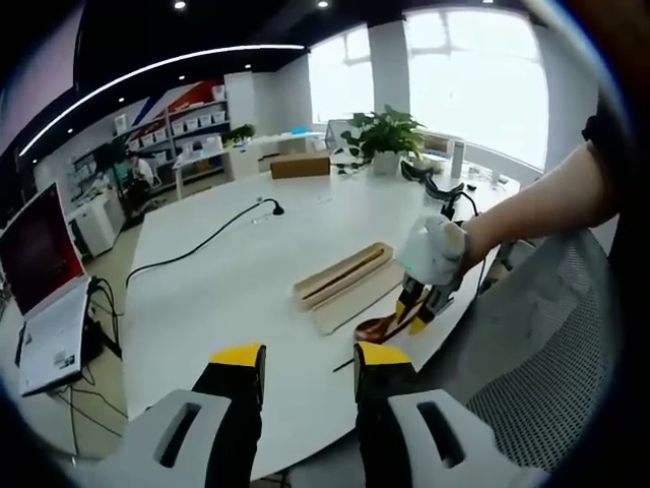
what is distance between pixel x=307, y=315 and the cardboard box near x=300, y=166
Answer in inches. Answer: 33.4
what is distance between the spoon near x=376, y=328 and the potted plant near x=386, y=132
Answer in inches. Answer: 36.5
what is distance between the case near x=345, y=272 and pixel x=308, y=354
Answer in inches. Answer: 7.3
